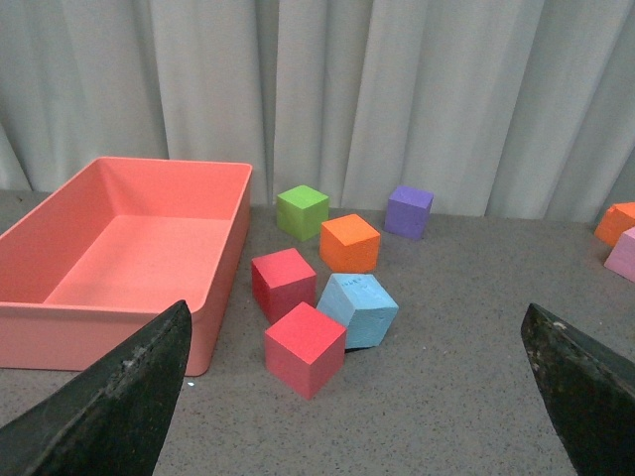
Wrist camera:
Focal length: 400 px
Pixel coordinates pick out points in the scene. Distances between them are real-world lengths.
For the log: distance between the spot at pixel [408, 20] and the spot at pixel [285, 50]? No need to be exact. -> The segment joining the spot at pixel [408, 20] and the spot at pixel [285, 50] has a length of 18 cm.
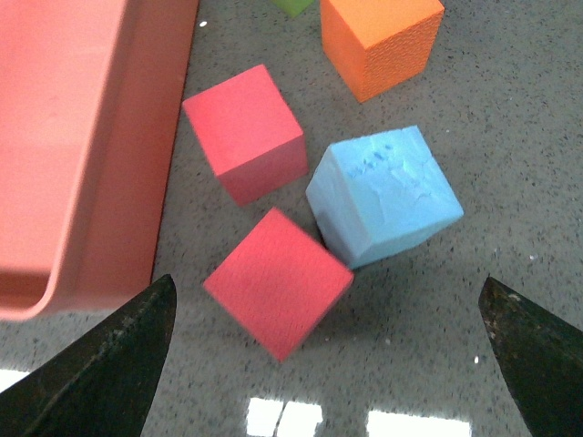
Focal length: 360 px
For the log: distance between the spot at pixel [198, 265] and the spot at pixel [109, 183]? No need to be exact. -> The segment joining the spot at pixel [198, 265] and the spot at pixel [109, 183] has a length of 9 cm.
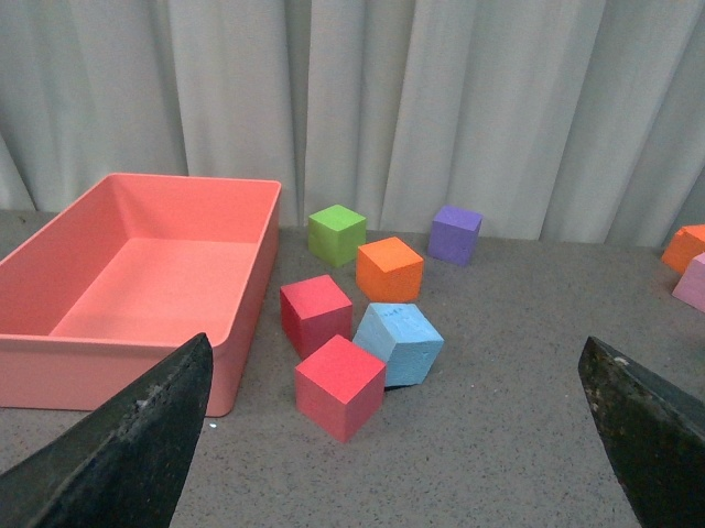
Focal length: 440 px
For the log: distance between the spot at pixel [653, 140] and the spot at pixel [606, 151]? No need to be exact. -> The segment joining the spot at pixel [653, 140] and the spot at pixel [606, 151] has a length of 8 cm.
